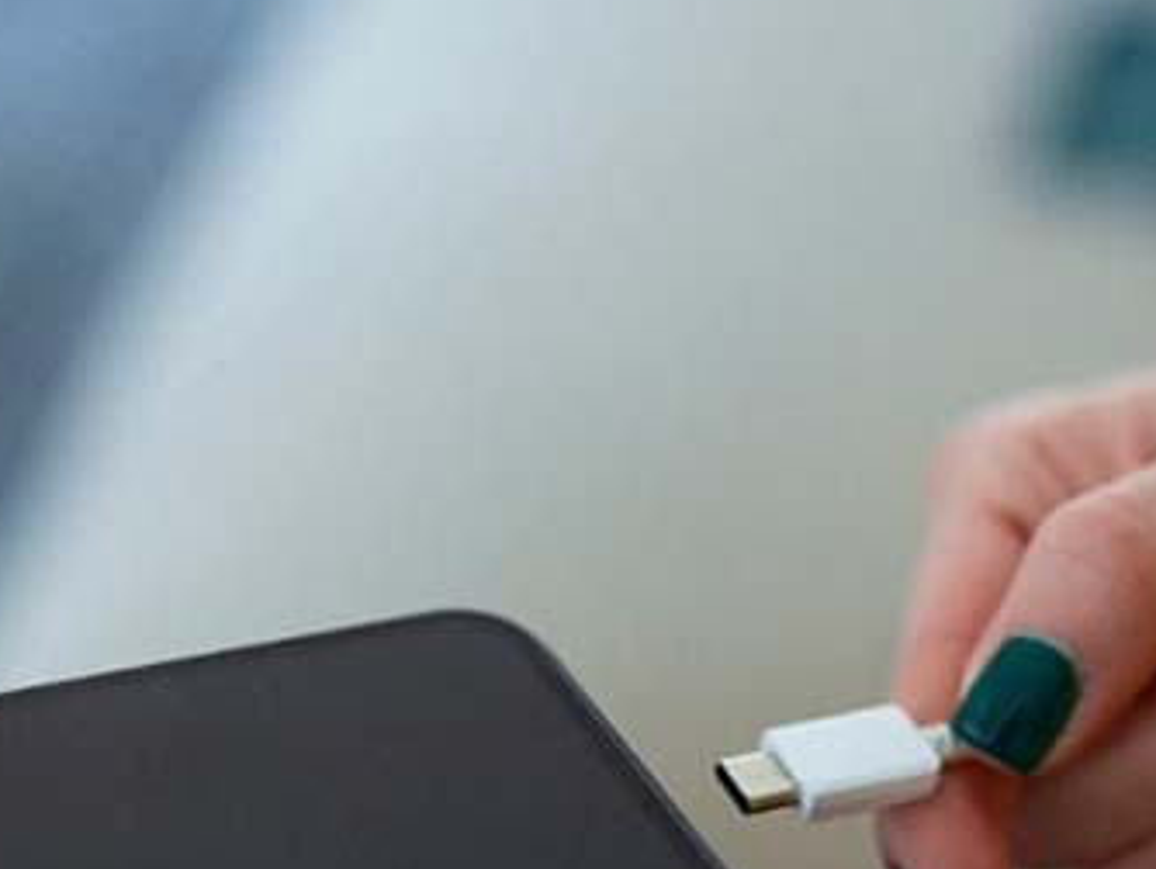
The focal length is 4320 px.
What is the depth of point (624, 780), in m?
0.502
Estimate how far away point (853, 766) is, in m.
0.535
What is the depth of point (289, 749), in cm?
49.8
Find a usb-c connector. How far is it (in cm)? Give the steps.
Pixel: (839, 766)
Edges: (718, 784), (956, 746)
Apparent span = sqrt((956 - 718)^2 + (784 - 746)^2) = 241 px
Real span: about 3.0 cm
Depth = focal length * real span / apparent span = 4320 * 3.0 / 241 = 53.8 cm
